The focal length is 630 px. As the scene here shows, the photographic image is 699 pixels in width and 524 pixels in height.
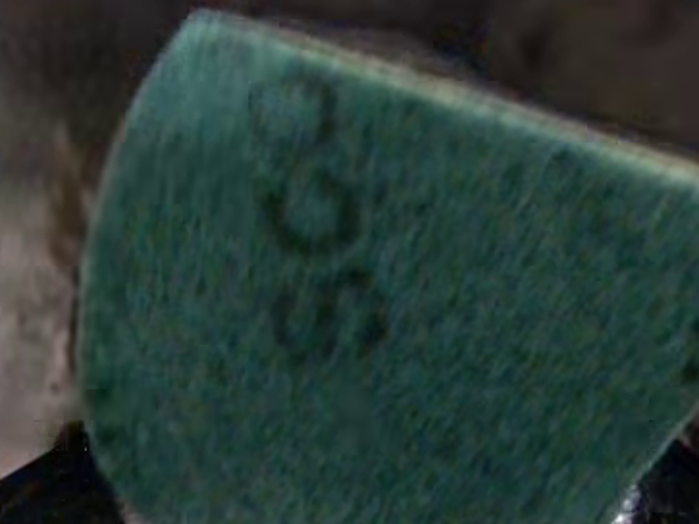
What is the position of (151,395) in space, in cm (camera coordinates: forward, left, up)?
(6.9, 2.1, -1.5)

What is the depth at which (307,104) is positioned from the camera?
2.18 inches

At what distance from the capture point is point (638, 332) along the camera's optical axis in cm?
5.9

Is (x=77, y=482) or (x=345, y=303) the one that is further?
(x=77, y=482)

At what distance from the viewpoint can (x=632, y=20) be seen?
79 mm

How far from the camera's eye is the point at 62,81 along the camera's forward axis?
0.084m

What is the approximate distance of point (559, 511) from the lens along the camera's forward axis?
6.9 centimetres

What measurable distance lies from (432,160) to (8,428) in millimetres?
81

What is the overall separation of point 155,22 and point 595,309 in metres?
0.064

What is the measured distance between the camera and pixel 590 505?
0.224 ft

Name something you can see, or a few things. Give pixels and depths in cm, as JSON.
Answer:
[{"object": "green sponge", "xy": [428, 340], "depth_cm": 6.2}]

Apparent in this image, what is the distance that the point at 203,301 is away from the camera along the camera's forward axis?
0.064 meters

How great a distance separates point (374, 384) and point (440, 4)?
0.049 meters

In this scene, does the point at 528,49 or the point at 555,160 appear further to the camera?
the point at 528,49

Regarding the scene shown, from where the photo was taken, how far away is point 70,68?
3.27 inches

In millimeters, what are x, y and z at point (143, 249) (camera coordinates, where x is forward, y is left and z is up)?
(64, 21, 1)

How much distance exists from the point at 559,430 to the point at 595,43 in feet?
0.163
